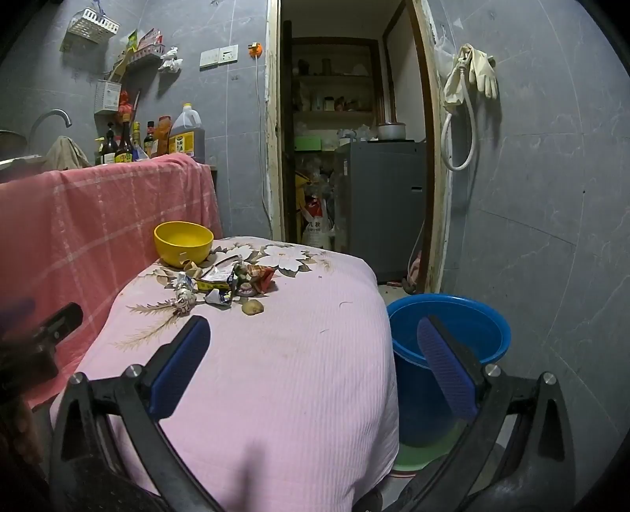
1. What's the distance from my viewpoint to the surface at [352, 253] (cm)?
137.4 cm
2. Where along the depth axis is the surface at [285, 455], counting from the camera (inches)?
5.6 in
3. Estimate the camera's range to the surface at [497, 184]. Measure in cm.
66.9 cm
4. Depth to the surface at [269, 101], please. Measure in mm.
802 mm
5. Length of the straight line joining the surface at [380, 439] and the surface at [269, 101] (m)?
1.026 m
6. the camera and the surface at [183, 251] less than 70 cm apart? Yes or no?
yes
